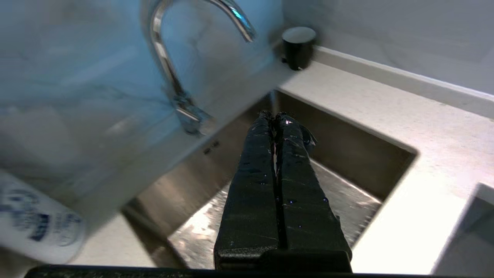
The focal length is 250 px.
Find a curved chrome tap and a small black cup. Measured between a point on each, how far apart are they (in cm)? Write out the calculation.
Curved chrome tap: at (170, 77), depth: about 55.0 cm
Small black cup: at (298, 46), depth: about 67.8 cm
Gap in the image plane: about 32.8 cm
Depth gap = 67.8 - 55.0 = 12.8 cm
Distance = sqrt(gap in the image plane^2 + depth gap^2) = sqrt(32.8^2 + 12.8^2) = 35.2 cm
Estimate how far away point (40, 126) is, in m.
0.474
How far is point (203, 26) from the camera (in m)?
0.607
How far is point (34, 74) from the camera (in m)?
0.432
